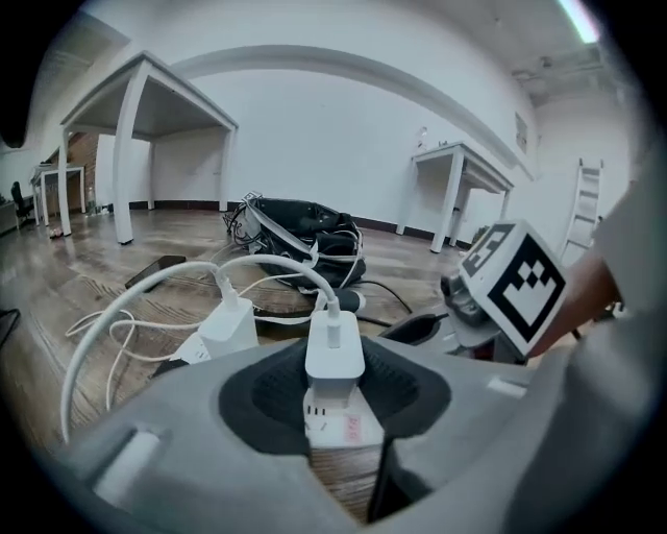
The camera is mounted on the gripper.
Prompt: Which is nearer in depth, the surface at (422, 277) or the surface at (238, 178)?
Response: the surface at (422, 277)

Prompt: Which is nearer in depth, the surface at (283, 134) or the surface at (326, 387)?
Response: the surface at (326, 387)

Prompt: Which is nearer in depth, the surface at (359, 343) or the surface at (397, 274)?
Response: the surface at (359, 343)

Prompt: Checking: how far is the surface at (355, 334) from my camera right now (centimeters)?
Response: about 9.4 centimetres

